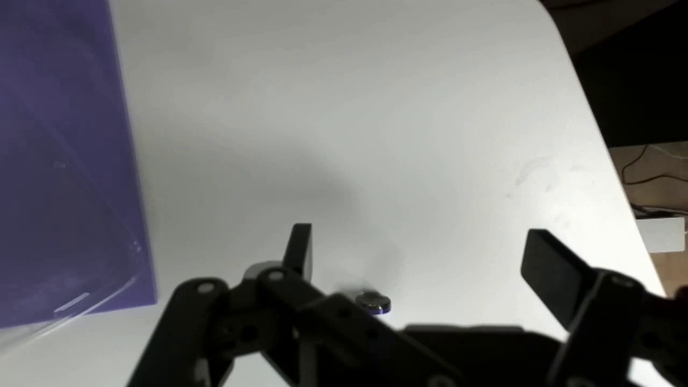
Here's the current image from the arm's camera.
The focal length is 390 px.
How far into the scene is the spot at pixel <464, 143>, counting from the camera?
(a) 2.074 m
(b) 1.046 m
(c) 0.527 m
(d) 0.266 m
d
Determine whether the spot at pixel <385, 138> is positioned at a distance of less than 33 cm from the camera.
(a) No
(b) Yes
b
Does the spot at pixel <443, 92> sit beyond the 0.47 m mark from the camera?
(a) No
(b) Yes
a
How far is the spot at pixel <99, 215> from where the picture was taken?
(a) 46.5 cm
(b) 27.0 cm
b
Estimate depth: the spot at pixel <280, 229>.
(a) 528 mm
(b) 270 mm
b
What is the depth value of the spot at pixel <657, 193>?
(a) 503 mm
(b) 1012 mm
b
